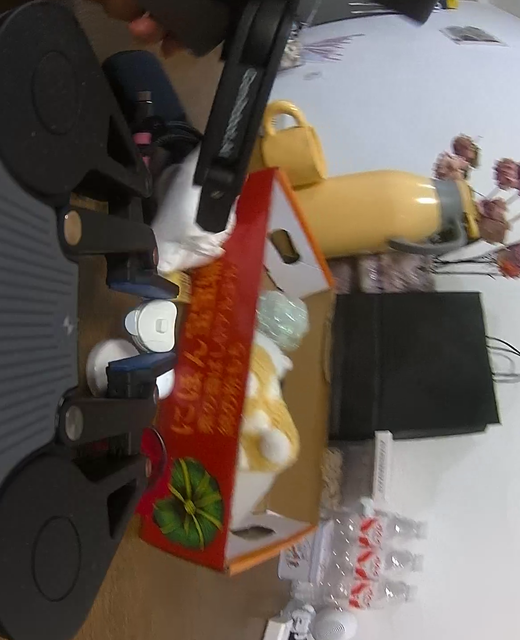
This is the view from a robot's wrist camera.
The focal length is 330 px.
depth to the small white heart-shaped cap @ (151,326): 12 centimeters
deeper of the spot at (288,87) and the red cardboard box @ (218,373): The spot at (288,87)
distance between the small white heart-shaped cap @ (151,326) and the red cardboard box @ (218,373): 10 centimeters
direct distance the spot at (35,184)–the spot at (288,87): 169 centimeters
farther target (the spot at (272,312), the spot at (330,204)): The spot at (330,204)
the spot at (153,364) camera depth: 11 centimeters
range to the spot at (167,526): 18 centimeters
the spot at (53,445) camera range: 5 centimeters
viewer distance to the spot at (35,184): 4 centimeters
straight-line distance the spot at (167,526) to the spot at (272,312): 25 centimeters
